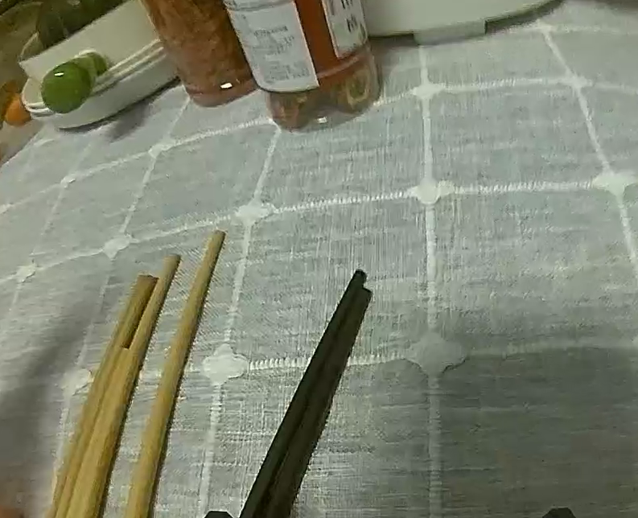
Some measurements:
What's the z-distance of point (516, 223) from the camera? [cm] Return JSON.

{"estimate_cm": 16.6}

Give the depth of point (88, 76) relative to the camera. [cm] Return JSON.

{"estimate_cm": 24.7}

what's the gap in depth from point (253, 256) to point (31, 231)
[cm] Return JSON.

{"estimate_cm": 7.5}

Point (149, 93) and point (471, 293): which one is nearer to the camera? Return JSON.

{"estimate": "point (471, 293)"}

